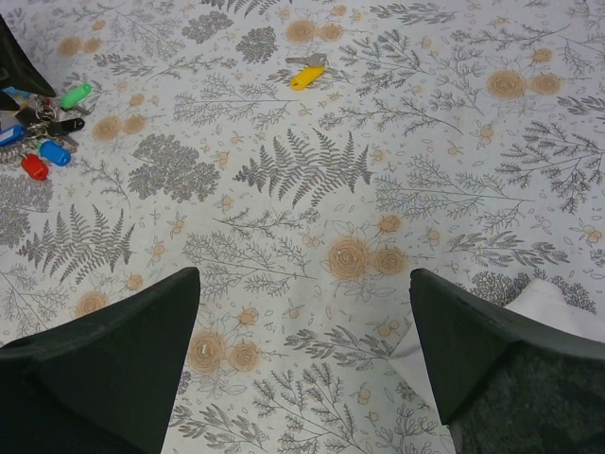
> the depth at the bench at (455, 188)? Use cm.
37.9 cm
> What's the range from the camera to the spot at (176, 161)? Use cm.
45.0 cm
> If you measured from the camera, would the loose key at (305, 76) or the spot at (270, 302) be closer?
the spot at (270, 302)
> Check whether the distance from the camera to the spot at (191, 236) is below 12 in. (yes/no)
no
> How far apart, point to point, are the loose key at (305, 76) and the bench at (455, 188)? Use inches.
8.8 in
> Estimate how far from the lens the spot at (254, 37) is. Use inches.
19.4 in
